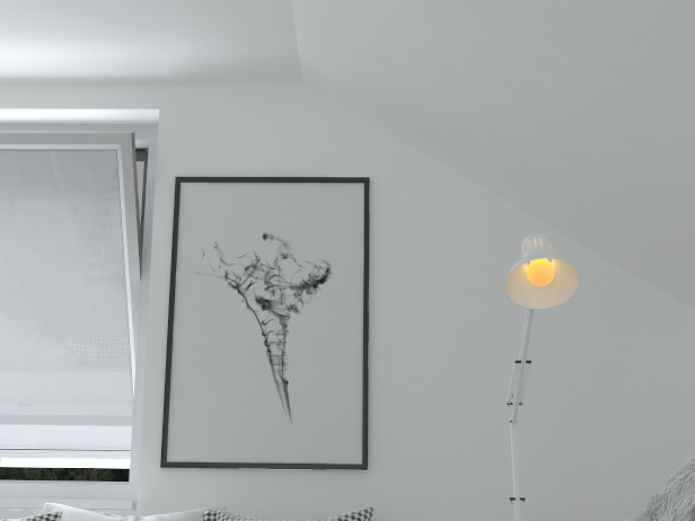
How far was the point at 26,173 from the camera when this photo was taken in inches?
146

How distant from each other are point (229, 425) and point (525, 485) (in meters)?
1.05

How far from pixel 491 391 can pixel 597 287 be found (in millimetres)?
545

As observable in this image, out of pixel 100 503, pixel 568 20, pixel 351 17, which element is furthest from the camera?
pixel 100 503

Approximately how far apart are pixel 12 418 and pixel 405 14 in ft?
7.44

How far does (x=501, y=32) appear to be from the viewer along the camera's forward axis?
8.89ft

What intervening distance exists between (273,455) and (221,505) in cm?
25

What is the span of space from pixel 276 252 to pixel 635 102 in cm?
148

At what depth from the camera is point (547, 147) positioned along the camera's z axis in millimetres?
3131

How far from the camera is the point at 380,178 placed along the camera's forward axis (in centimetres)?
373

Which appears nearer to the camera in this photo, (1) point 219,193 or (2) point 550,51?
(2) point 550,51

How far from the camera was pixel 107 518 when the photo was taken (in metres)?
3.04

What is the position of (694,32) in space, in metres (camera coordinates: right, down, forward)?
(0.76, -0.50, 2.25)

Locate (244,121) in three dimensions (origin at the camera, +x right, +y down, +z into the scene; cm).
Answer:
(-39, -52, 380)

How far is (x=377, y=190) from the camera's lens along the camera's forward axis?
12.2ft

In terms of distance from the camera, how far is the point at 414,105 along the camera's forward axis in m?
3.43

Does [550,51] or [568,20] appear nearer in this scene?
[568,20]

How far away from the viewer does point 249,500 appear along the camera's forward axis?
3.41 metres

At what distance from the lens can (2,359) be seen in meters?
3.90

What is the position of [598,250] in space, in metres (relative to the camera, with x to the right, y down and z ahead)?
(0.90, -0.03, 3.61)

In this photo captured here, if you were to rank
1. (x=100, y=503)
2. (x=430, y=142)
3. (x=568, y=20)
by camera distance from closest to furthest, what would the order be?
1. (x=568, y=20)
2. (x=100, y=503)
3. (x=430, y=142)

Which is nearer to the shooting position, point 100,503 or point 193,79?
point 100,503

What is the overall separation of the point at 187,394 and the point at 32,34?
4.45 ft
